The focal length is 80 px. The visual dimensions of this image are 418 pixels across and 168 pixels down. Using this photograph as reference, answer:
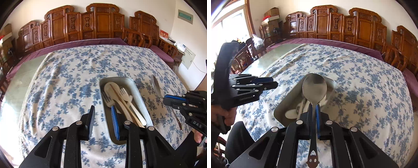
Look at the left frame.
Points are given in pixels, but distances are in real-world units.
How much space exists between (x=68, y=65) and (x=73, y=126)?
1.310ft

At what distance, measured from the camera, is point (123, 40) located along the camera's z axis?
1.04m

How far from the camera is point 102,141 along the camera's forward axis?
189mm

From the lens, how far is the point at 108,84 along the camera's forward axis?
0.28m

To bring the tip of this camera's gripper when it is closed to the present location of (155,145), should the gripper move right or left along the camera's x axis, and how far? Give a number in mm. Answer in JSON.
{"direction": "right", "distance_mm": 43}

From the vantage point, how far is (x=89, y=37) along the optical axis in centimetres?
104.5

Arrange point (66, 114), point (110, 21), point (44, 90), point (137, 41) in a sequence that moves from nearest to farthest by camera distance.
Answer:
1. point (66, 114)
2. point (44, 90)
3. point (137, 41)
4. point (110, 21)

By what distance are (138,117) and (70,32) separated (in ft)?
4.39

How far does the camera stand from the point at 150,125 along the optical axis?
0.568 ft

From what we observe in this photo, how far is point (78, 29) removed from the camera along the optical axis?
93.2 centimetres

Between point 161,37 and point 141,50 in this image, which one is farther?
point 161,37

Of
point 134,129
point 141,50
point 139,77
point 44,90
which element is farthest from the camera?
point 141,50

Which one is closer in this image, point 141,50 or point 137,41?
point 141,50

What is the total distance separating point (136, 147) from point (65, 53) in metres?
0.61

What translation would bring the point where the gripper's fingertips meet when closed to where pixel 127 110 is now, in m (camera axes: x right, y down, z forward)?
(0.072, 0.034, 0.096)

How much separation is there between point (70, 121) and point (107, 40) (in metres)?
1.10

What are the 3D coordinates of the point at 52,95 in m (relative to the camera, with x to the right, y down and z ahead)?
(-0.206, 0.029, 0.275)

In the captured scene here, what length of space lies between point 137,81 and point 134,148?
0.33 meters

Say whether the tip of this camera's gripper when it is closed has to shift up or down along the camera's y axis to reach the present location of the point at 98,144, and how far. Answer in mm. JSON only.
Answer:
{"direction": "down", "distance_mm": 122}

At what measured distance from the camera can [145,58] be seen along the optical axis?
506mm

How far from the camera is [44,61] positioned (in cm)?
43.6

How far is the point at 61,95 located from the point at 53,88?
0.07 metres

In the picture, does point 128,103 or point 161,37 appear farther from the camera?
point 161,37

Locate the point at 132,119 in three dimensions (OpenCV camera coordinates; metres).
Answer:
(0.088, 0.097, 0.216)

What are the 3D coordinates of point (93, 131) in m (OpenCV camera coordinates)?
(-0.029, 0.127, 0.207)

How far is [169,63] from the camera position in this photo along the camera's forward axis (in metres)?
0.88

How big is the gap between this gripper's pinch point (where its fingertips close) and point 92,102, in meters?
0.14
